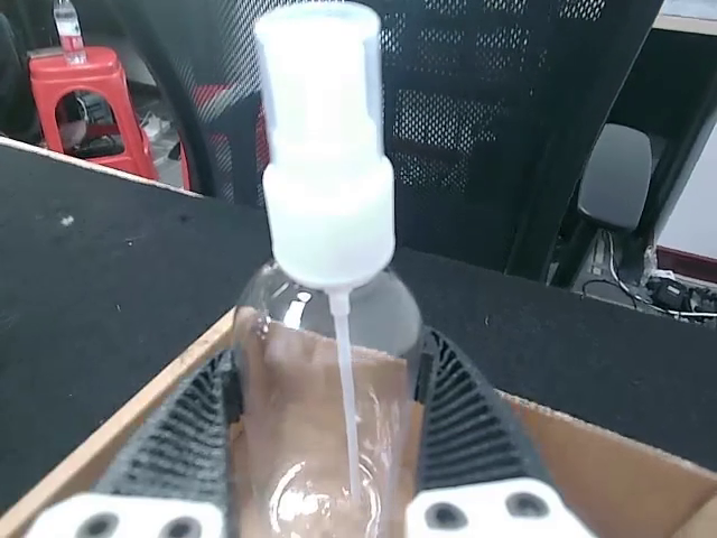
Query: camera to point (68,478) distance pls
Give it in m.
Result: 0.123 m
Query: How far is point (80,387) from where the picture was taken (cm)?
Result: 22.4 cm
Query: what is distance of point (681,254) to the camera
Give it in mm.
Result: 1510 mm
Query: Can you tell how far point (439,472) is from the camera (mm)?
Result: 89 mm
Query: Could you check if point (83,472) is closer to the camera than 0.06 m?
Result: no
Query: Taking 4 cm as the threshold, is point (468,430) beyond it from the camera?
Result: yes
